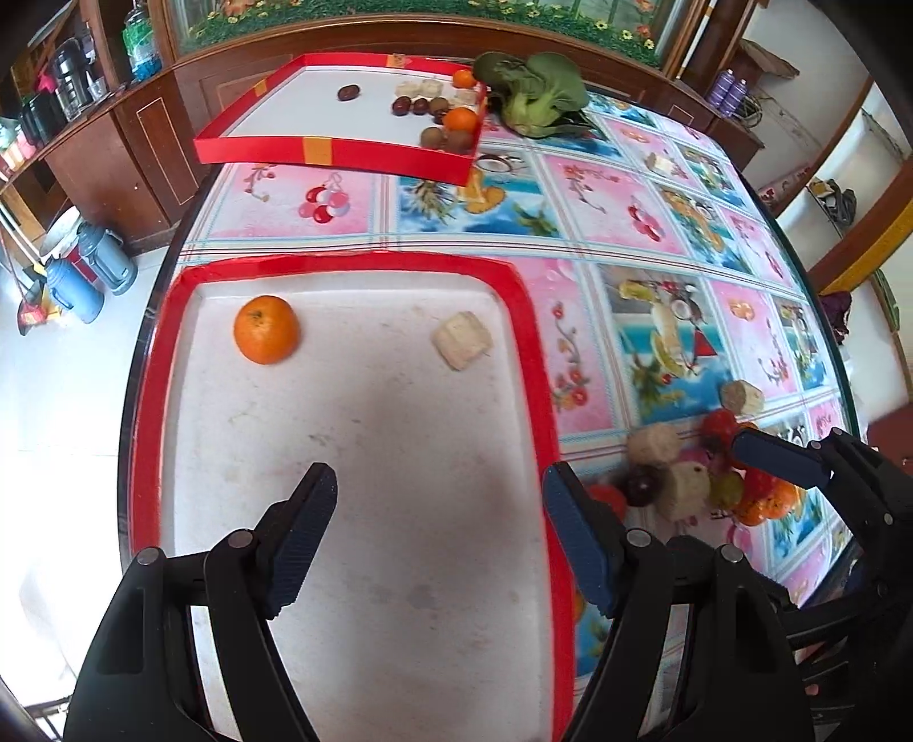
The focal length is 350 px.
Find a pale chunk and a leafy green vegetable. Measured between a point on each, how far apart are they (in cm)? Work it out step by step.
Pale chunk: at (462, 339), depth: about 17.5 cm
Leafy green vegetable: at (536, 95), depth: about 26.0 cm
Gap in the image plane: about 27.6 cm
Depth gap = 26.0 - 17.5 = 8.5 cm
Total distance = sqrt(gap in the image plane^2 + depth gap^2) = sqrt(27.6^2 + 8.5^2) = 28.9 cm
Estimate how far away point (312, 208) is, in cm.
23.6
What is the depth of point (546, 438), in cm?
16.4
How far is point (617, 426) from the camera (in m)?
0.197
